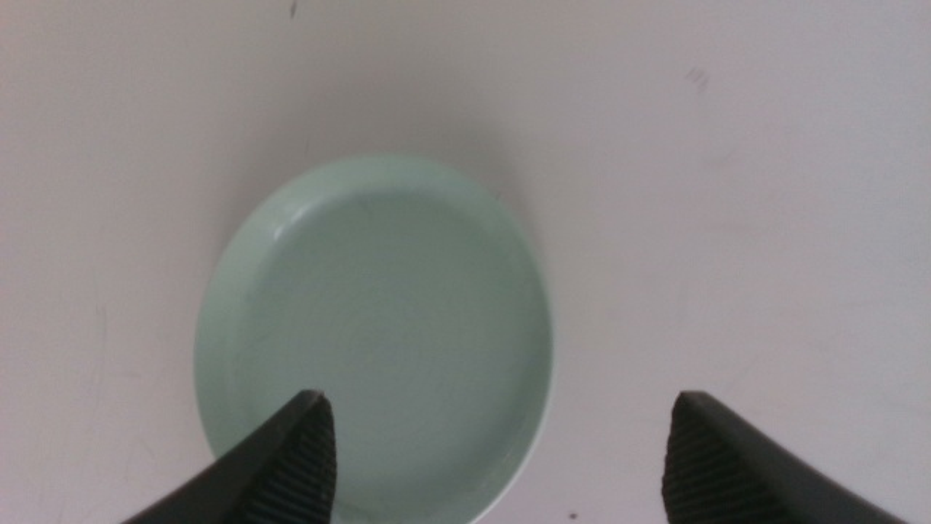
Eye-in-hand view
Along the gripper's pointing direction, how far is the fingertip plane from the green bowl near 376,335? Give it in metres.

0.190

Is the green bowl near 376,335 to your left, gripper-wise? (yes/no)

Yes

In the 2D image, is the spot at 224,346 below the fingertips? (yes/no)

No

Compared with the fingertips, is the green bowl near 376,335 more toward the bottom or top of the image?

Top

